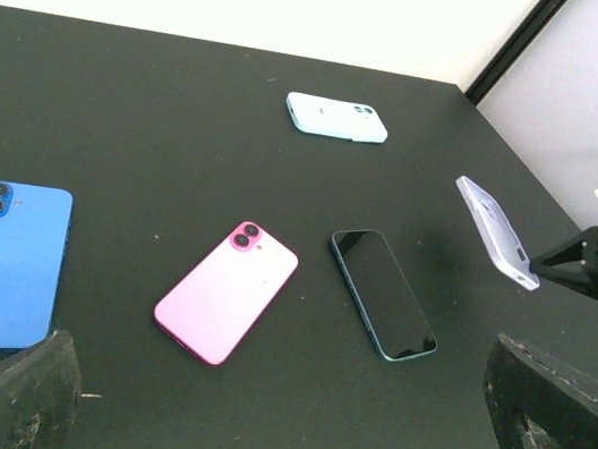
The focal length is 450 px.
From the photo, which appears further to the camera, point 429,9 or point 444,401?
point 429,9

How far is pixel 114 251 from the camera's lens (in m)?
0.373

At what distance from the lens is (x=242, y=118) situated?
22.07 inches

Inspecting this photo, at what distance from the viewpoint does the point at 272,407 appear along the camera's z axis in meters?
0.349

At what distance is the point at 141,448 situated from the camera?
0.965 ft

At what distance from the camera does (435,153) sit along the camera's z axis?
2.322 feet

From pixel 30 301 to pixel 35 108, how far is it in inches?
8.75

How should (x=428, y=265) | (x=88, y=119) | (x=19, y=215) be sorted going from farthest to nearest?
(x=428, y=265)
(x=88, y=119)
(x=19, y=215)

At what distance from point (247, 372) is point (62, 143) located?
0.279 metres

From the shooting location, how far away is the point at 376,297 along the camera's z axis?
1.525ft

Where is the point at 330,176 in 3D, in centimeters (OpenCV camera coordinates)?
(3.9, -6.0, 56.0)

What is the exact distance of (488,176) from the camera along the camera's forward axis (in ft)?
2.407

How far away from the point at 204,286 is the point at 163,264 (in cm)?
4.2

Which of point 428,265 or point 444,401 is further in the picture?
point 428,265

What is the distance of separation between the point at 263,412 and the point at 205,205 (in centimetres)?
20.3

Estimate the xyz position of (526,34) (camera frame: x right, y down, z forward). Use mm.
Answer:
(438, -367, 860)

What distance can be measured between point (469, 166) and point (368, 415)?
48.4 centimetres

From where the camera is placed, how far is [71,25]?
0.539 metres

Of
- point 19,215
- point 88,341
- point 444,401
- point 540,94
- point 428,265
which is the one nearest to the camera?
point 88,341

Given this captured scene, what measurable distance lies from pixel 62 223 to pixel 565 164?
2.758 feet

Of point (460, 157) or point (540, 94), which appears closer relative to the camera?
point (460, 157)

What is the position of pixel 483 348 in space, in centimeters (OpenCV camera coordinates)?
(19.5, 13.1, 48.4)

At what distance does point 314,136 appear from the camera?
1.967 ft
